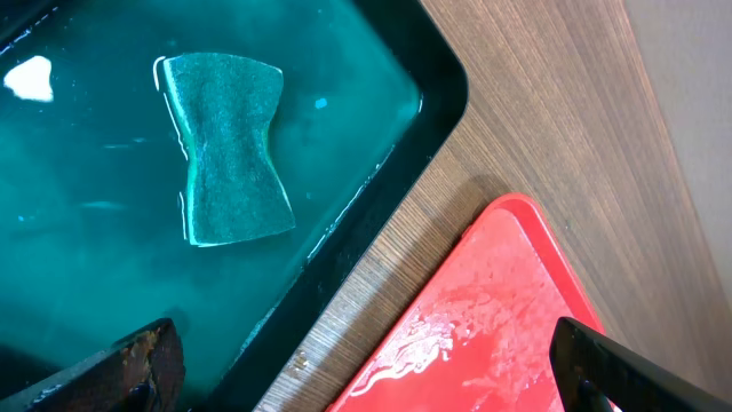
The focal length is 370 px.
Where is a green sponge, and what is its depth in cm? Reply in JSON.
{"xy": [222, 87], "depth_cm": 17.1}
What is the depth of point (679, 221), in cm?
51.2
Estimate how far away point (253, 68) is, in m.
0.176
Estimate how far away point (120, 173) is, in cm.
17.8
